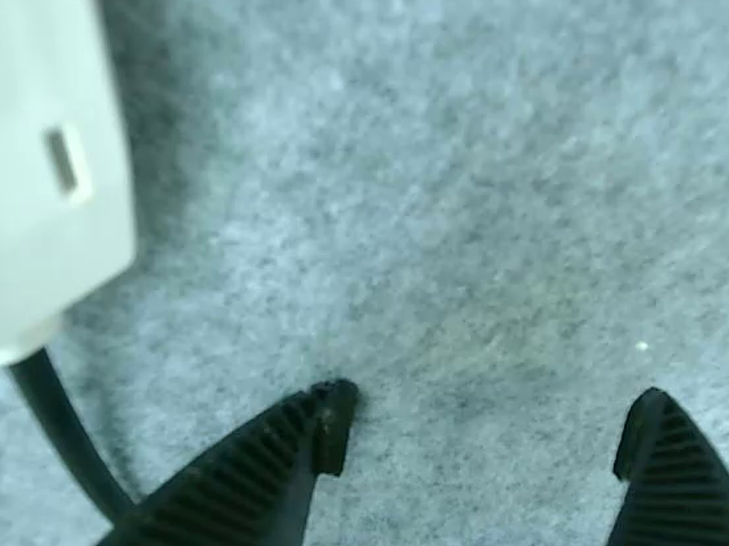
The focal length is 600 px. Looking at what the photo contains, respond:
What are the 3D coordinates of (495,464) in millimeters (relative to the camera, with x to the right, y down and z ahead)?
(29, 42, 131)

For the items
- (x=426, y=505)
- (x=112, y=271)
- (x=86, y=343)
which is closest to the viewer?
(x=112, y=271)

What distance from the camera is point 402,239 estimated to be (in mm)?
91

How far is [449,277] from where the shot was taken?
0.319 ft

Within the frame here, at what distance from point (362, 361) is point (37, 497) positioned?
0.200 ft

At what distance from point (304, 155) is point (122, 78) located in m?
0.023

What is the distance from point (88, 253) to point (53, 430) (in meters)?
0.037

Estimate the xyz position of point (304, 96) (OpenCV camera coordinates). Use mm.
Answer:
(-8, -22, 75)

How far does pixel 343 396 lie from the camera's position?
0.103 metres

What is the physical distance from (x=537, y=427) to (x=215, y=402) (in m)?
0.068

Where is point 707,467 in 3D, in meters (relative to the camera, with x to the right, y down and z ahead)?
(0.053, 0.030, 0.091)

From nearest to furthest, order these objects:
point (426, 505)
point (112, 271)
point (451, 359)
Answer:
point (112, 271) < point (451, 359) < point (426, 505)

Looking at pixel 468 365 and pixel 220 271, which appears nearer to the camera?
pixel 220 271

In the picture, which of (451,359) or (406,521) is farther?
(406,521)

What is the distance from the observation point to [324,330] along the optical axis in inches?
3.86

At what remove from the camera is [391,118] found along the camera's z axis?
0.260 feet

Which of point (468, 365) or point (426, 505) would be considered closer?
point (468, 365)

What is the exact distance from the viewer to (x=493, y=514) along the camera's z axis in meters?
0.143

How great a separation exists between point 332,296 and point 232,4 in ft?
0.144

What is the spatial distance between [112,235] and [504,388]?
8.0 cm

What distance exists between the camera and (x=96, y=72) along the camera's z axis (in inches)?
2.21

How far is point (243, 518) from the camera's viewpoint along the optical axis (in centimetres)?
8.3

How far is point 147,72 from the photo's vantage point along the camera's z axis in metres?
0.070
